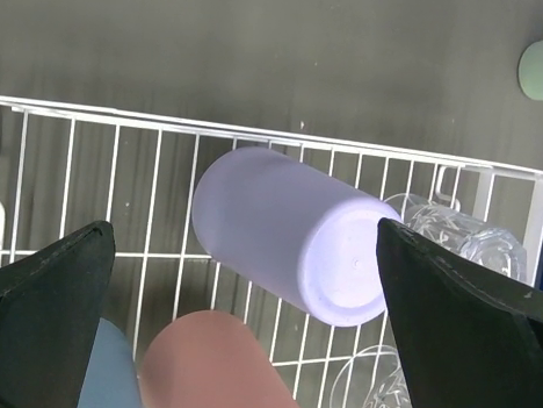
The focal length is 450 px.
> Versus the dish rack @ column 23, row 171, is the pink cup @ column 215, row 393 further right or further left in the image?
right
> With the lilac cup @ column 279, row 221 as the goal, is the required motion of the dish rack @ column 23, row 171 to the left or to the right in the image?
right
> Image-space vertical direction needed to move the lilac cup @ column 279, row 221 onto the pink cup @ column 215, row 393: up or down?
down
